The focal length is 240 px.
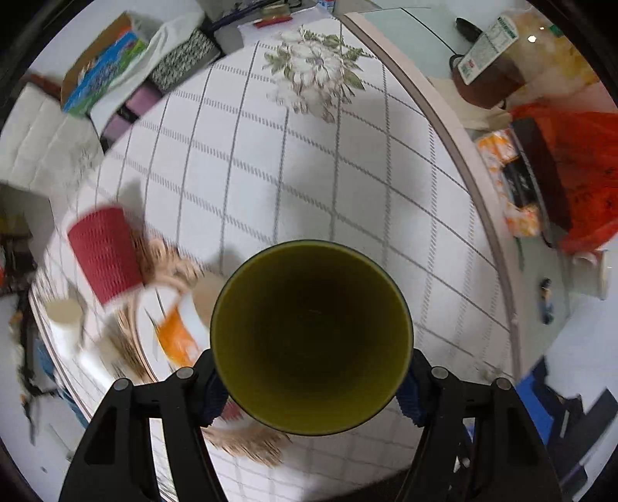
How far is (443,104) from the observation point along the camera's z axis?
235mm

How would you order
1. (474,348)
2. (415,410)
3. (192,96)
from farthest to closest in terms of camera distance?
(474,348)
(192,96)
(415,410)

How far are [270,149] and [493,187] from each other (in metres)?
0.287

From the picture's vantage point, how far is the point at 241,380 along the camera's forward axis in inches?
3.08

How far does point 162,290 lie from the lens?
252 mm

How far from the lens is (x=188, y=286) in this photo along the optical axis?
0.818ft

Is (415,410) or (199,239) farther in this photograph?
(199,239)

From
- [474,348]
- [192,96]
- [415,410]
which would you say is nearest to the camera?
[415,410]

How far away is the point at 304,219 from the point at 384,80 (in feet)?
0.729

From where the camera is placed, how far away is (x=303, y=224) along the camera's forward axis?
248mm

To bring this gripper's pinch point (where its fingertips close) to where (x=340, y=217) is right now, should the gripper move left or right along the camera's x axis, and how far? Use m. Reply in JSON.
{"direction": "right", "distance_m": 0.032}

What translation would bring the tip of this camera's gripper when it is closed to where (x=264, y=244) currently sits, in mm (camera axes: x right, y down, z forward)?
(-49, -54, 118)

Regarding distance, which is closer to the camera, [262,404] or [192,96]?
[262,404]

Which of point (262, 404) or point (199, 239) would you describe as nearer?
point (262, 404)

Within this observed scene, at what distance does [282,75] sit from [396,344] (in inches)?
12.59

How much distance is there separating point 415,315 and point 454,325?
0.208 ft

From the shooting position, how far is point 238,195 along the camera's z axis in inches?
9.66

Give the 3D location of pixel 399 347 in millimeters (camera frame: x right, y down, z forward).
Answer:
(32, 30, 76)

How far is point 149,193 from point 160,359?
0.224 m

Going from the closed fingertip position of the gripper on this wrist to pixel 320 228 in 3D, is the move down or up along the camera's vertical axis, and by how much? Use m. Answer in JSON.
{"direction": "up", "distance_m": 0.071}

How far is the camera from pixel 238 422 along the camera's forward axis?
266mm

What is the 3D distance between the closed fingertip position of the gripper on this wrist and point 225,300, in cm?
6.5

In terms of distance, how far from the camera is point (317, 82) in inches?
9.26

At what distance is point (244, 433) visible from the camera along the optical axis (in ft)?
0.876

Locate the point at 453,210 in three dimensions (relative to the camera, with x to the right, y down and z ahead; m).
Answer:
(0.174, -0.063, 0.246)

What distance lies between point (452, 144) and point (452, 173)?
0.141ft

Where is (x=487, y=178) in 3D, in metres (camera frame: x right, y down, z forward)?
(0.234, -0.111, 0.234)
